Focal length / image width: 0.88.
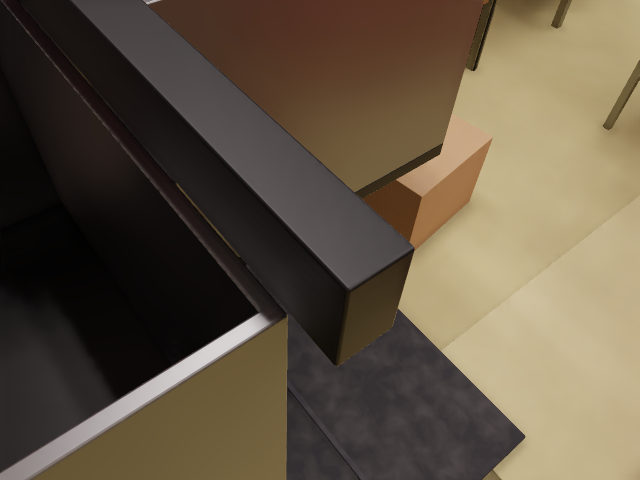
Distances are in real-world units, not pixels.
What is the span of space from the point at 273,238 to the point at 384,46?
0.55 metres

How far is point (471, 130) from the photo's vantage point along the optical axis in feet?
4.72

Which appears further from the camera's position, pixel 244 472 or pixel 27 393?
pixel 27 393

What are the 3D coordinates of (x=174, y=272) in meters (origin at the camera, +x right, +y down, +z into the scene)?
(-0.113, 0.025, 0.440)

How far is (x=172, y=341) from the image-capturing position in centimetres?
63.2

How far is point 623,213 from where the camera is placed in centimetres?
160.2

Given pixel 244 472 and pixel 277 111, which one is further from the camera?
pixel 277 111

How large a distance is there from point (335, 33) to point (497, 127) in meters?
1.29

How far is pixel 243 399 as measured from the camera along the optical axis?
34.1 cm

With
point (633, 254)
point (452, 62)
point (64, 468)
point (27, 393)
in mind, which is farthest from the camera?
point (633, 254)

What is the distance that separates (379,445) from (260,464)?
2.450ft

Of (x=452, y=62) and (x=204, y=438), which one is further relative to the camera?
(x=452, y=62)

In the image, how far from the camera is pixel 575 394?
4.092 feet

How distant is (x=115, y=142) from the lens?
391 millimetres

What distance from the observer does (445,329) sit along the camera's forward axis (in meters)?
1.34

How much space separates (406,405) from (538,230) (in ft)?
2.19

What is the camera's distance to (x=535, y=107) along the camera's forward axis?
1.90 metres

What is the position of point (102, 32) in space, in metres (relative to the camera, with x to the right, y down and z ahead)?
(-0.131, -0.125, 0.342)

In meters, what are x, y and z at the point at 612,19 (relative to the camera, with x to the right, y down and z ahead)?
(1.187, -0.895, 2.295)

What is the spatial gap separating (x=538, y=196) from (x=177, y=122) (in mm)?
1514

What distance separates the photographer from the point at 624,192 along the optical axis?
1667 millimetres

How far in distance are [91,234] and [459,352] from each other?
33.95 inches

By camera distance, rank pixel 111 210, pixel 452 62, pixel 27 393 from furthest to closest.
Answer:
pixel 452 62
pixel 27 393
pixel 111 210
